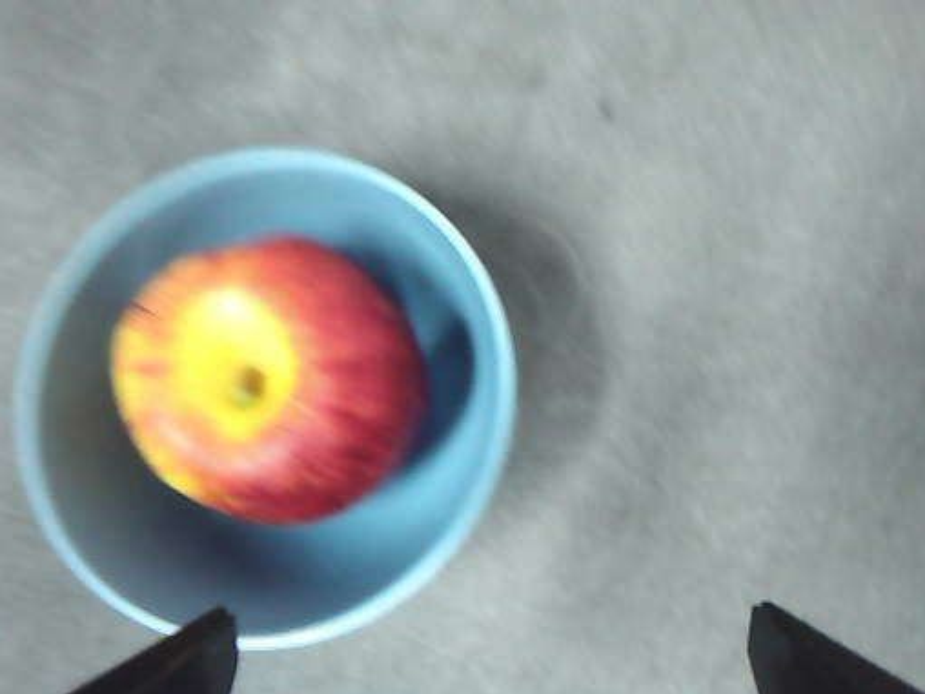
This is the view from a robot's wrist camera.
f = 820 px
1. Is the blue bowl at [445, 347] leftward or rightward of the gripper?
left
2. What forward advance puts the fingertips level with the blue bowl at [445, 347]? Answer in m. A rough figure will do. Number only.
0.13
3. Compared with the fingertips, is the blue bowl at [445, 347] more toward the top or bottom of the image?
top
